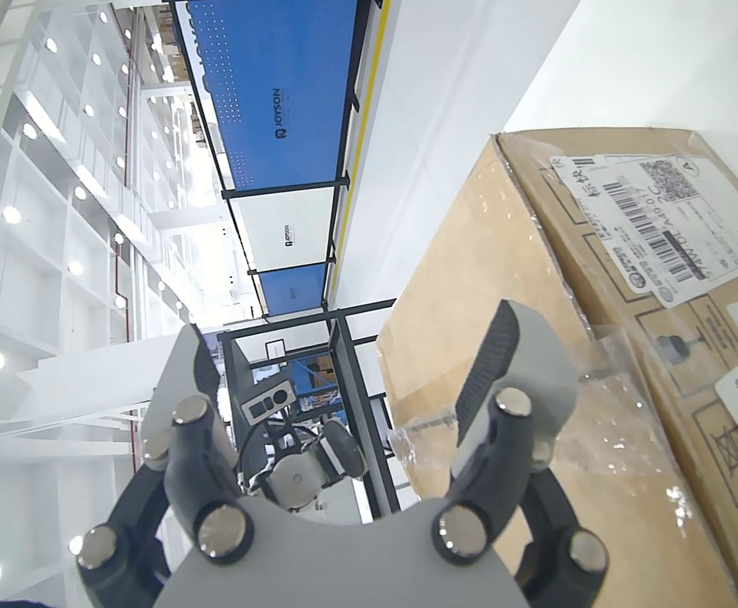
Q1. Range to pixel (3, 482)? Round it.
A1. 2.6 metres.

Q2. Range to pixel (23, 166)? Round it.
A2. 3.2 metres.

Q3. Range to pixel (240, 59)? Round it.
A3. 1.8 metres.

